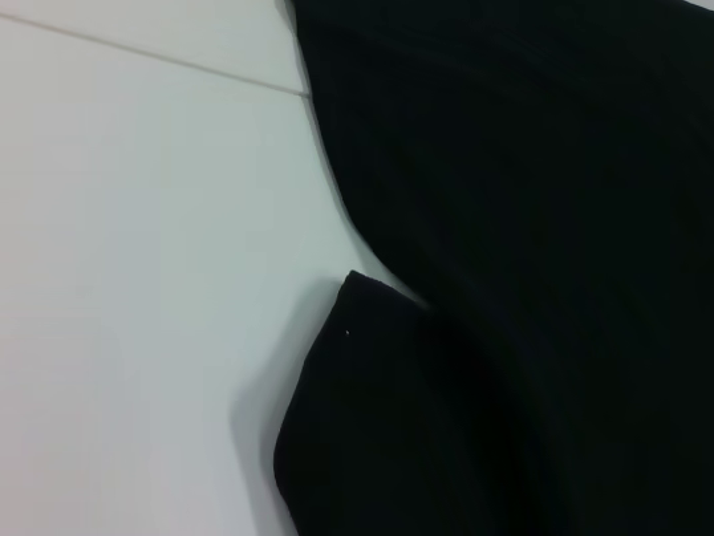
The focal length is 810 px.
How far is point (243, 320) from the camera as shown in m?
0.267

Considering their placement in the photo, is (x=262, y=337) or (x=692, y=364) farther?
(x=692, y=364)

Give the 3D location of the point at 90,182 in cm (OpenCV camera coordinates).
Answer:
(-9.4, -3.0, 28.2)

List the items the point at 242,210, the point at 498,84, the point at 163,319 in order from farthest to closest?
1. the point at 498,84
2. the point at 242,210
3. the point at 163,319

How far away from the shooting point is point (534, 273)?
13.59 inches

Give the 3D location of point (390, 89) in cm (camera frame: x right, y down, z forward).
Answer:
(1.7, -9.0, 40.7)

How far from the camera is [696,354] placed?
35.1 cm

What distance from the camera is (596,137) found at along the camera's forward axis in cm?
45.7

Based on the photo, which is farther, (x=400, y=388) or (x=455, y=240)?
(x=455, y=240)

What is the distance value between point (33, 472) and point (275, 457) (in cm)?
6.6

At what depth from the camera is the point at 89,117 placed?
306 millimetres

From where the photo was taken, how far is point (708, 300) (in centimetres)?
38.5

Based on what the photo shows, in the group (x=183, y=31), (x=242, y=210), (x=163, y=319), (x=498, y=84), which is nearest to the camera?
(x=163, y=319)

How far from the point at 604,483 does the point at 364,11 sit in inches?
11.37

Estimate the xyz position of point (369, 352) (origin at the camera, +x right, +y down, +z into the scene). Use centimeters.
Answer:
(0.4, 2.9, 27.9)

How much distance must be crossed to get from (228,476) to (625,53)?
44.9 centimetres

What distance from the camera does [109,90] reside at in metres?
0.322

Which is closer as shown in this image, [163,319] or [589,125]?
[163,319]

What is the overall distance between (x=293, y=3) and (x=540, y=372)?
0.241m

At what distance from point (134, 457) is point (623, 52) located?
464mm

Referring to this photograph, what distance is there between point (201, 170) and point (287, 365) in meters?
0.093

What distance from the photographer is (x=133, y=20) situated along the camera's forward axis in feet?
1.186

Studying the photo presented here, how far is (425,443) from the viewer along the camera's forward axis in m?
0.263
